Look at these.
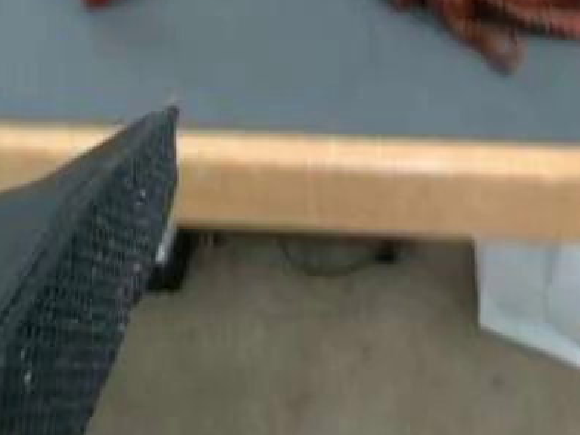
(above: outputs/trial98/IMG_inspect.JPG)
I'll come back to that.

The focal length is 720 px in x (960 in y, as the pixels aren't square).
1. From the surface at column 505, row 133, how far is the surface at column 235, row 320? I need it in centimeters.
105.2
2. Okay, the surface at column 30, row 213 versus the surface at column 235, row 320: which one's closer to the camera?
surface at column 30, row 213
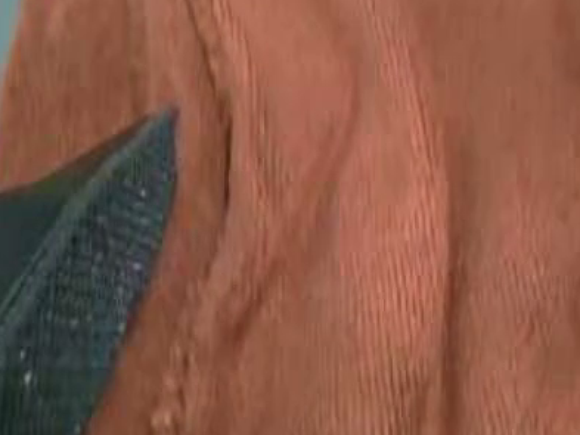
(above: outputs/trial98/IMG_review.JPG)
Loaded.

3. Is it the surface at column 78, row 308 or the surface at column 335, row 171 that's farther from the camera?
surface at column 335, row 171
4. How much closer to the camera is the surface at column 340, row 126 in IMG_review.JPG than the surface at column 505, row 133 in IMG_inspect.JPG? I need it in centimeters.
8.8
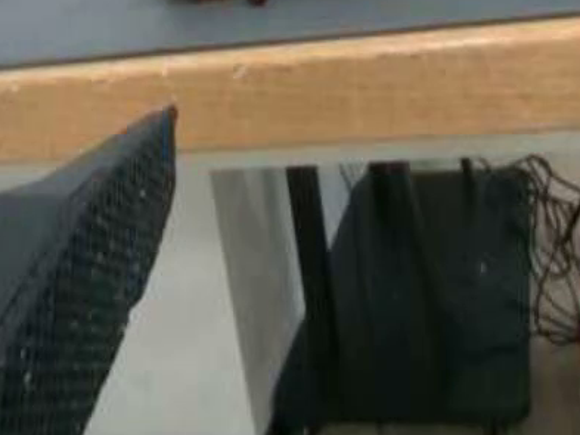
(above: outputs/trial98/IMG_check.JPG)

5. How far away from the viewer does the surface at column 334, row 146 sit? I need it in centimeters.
22.7
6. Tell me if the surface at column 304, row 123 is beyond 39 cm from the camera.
No.
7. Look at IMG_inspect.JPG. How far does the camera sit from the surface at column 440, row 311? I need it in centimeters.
121.5
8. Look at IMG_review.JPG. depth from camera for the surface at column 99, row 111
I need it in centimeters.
15.9
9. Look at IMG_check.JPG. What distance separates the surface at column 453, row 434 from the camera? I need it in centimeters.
121.6
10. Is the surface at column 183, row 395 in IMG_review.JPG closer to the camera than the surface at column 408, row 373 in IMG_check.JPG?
Yes.
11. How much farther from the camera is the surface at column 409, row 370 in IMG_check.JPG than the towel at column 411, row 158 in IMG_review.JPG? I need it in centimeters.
112.4
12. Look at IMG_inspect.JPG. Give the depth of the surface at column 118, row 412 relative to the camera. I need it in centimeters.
119.2
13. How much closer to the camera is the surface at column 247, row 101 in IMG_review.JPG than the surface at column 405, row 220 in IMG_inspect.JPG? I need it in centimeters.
9.2
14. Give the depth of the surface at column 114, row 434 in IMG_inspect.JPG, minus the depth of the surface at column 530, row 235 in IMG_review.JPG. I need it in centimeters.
103.7
